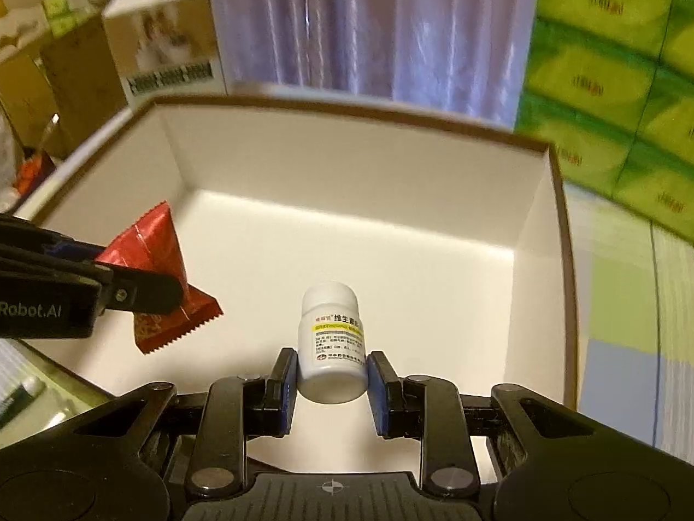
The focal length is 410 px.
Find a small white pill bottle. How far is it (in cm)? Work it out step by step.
Position in the image: (333, 341)
Opposite edges: (297, 343), (365, 342)
Size in pixels = √((365 − 297)² + (343 − 342)²) = 68 px
Real size ≈ 2.2 cm
Depth = focal length × real size ÷ size in pixels = 410 × 2.2 ÷ 68 = 13.3 cm
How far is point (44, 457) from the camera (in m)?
0.052
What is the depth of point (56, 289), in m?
0.095
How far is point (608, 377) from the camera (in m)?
0.257
